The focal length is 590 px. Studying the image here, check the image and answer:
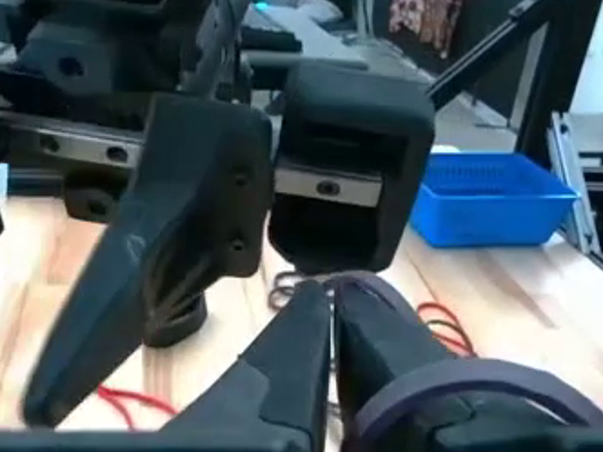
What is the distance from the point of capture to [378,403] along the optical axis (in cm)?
7.6

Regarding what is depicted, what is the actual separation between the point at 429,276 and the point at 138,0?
15.64 inches

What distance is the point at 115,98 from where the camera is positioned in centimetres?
15.9

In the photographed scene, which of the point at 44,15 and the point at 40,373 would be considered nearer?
the point at 40,373

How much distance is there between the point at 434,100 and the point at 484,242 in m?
0.148

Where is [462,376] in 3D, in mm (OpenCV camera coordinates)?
(19, 18, 70)

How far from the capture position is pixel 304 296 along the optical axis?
3.96 inches

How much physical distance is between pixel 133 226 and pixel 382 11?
560.6 centimetres

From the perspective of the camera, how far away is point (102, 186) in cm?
17.7

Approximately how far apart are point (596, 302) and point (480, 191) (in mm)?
183

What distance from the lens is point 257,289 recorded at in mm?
459

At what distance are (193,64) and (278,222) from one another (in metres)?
0.054

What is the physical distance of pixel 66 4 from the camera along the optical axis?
0.153m

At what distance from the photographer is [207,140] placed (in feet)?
0.445

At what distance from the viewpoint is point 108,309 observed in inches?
4.61

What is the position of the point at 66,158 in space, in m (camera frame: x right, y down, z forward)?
(-0.068, -0.019, 0.166)

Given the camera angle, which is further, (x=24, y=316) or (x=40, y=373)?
(x=24, y=316)

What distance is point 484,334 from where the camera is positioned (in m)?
0.439

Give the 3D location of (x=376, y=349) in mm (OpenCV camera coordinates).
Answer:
(10, 16, 79)

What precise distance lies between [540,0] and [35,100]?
535 millimetres

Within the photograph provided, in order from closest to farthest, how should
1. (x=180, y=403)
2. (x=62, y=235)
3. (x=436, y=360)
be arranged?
(x=436, y=360), (x=180, y=403), (x=62, y=235)

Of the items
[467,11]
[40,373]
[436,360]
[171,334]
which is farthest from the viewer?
[467,11]

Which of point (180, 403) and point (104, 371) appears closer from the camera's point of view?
point (104, 371)
